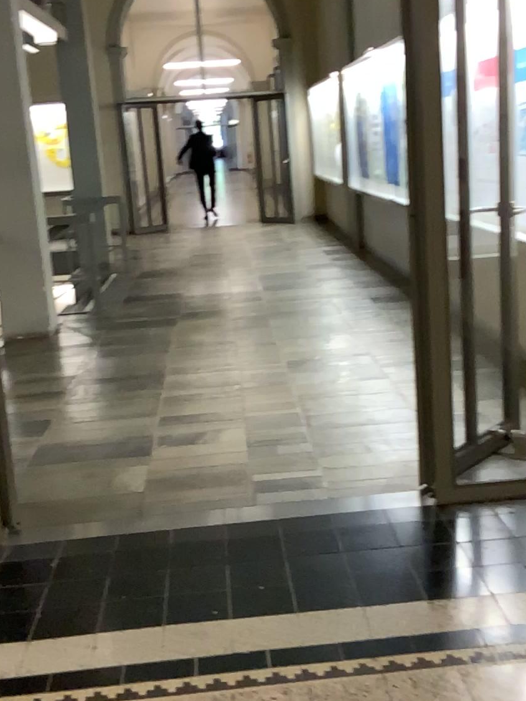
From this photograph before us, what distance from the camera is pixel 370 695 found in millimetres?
2553

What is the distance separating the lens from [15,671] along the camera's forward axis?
9.12ft

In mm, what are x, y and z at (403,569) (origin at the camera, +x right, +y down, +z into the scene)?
(460, 719, 3252)

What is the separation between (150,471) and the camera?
14.4 feet

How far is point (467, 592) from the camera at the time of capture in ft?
10.0

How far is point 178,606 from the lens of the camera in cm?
312

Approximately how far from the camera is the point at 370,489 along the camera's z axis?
3.97 metres

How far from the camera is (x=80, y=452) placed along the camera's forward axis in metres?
4.70

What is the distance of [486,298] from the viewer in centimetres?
405

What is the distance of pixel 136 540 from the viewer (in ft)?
11.9
